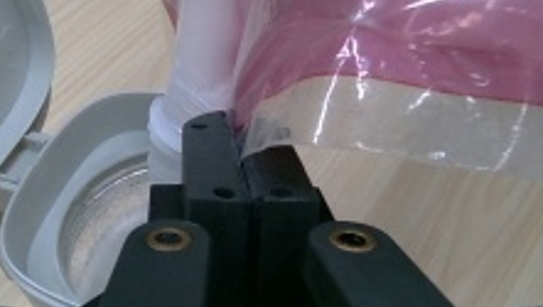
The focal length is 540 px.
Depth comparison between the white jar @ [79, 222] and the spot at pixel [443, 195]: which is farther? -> spot at pixel [443, 195]
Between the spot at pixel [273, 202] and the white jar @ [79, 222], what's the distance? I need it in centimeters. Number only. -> 10.1
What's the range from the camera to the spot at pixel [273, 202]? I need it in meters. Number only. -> 0.083
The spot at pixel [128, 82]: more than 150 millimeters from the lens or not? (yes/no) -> yes
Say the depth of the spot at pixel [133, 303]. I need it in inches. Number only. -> 2.4
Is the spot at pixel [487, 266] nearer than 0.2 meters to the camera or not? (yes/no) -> no
